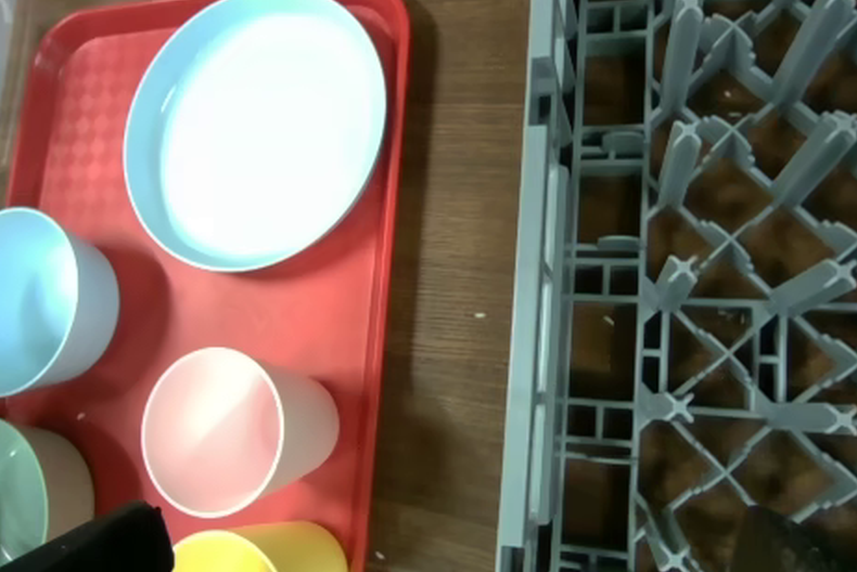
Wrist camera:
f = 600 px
Operator: Along the gripper's pointing direction, would the light-blue bowl seen at [28, 285] lie beyond a 0.46 m advance?
Robot: no
Operator: Left or right: which way must the jaws travel to line up with the light-blue bowl seen at [28, 285]?
Robot: left
